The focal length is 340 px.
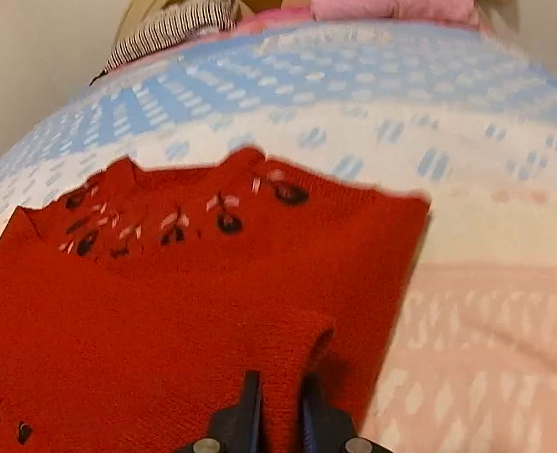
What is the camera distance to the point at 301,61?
567 millimetres

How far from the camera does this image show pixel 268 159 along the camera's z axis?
0.286 metres

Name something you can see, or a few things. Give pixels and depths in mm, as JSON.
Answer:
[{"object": "red knitted sweater", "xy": [140, 331], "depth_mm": 163}, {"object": "bedspread", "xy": [550, 354], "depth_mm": 121}]

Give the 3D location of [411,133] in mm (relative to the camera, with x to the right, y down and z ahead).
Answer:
(121, -90, 291)

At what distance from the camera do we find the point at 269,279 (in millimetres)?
178

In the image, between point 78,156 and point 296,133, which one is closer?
point 296,133

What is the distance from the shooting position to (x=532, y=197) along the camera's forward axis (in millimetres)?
205

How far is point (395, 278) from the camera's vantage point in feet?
0.560

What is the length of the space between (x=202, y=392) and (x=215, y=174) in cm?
19.7

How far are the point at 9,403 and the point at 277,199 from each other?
0.786 feet

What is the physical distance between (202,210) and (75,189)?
19.7 centimetres

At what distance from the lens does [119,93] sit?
30.96 inches

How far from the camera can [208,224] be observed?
23.9 centimetres

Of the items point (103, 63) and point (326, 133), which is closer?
point (326, 133)

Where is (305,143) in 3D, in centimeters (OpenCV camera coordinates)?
(2.4, -7.7, 30.8)

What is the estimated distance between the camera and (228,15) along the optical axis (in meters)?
1.297

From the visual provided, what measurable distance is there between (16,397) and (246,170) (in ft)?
0.802

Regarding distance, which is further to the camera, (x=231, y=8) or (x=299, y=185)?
(x=231, y=8)
